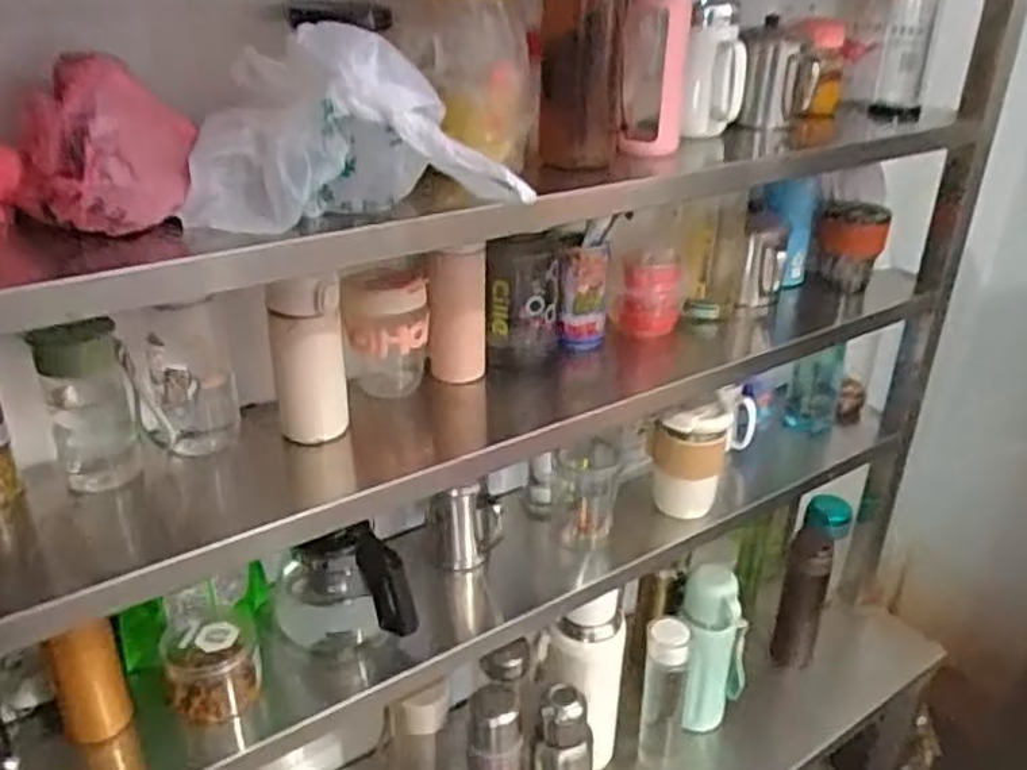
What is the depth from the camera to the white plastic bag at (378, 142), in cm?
61.4
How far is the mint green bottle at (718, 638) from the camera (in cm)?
117.3
